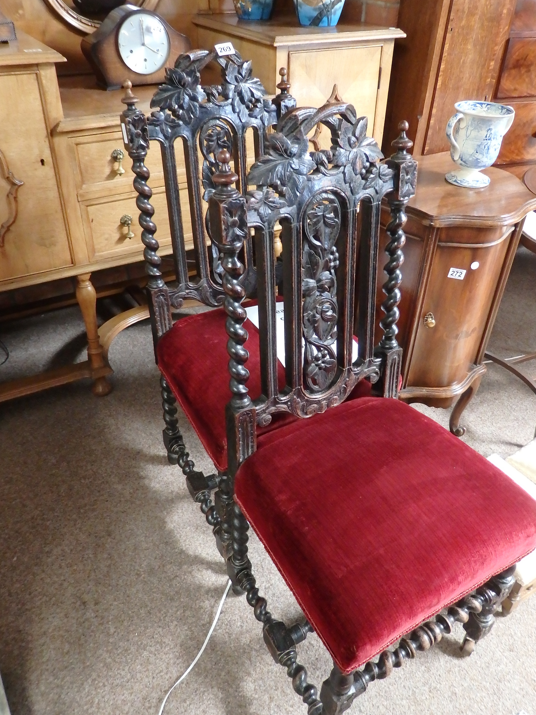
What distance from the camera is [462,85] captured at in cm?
187

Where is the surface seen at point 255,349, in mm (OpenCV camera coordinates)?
(-29, -19, 1312)

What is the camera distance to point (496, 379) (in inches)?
82.7

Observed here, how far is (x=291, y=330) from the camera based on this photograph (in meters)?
1.03

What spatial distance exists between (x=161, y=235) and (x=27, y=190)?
0.43 meters

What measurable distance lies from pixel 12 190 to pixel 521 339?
195 cm

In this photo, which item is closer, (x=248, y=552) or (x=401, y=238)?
(x=401, y=238)

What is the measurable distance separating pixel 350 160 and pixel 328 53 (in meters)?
0.93

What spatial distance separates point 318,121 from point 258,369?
21.3 inches

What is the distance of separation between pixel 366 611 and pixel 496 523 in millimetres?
283

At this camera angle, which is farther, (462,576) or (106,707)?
(106,707)

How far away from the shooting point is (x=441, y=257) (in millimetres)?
1392

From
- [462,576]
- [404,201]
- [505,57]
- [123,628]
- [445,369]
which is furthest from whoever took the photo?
[505,57]

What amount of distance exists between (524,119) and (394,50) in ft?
1.83

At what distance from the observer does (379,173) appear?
1012mm

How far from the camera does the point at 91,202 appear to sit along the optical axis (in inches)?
66.4

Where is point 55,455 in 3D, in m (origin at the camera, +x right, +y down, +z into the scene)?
(-0.65, 0.30, 1.76)

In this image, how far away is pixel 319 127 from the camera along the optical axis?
1798 mm

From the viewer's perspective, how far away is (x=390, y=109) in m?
2.02

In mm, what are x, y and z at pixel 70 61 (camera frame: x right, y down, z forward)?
(-641, -961, 1871)

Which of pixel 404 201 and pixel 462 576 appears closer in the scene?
pixel 462 576

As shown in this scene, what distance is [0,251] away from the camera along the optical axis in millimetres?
1628

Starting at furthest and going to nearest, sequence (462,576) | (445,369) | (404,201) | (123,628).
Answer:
(445,369)
(123,628)
(404,201)
(462,576)
